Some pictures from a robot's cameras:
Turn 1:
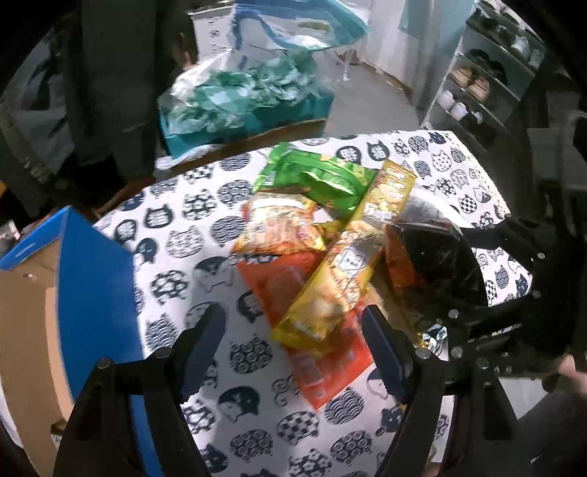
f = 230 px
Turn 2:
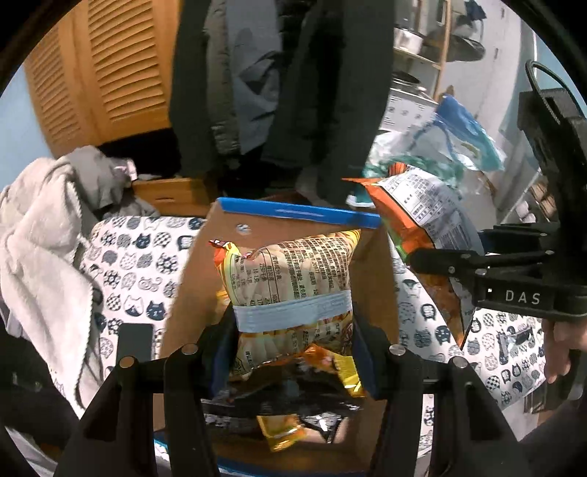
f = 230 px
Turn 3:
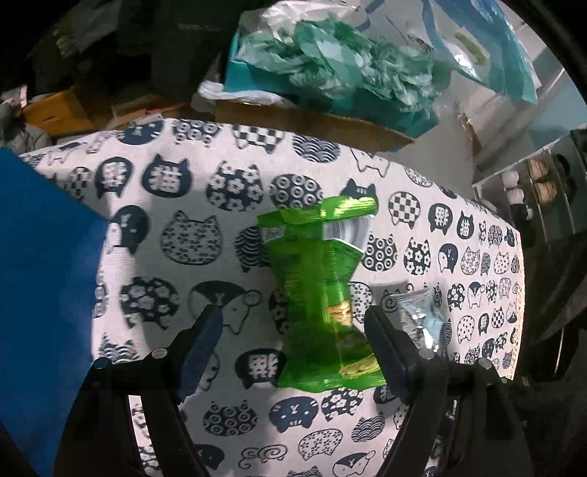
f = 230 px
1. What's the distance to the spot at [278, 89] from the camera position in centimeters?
22.1 cm
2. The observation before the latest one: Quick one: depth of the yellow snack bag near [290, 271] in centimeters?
9.3 cm
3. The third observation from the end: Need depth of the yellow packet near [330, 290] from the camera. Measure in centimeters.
16.3 cm
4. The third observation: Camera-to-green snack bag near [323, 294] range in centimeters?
12.6 cm
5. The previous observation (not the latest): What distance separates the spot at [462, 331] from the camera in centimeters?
12.5 cm
